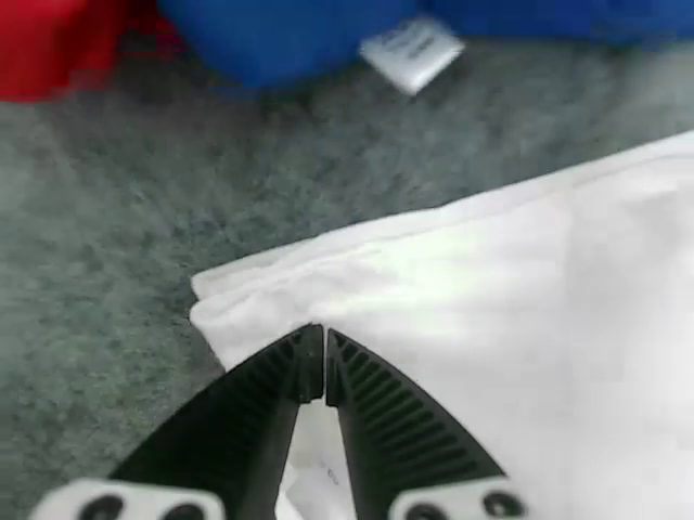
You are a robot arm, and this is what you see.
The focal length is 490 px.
- sensor-to-white label distance (inches): 4
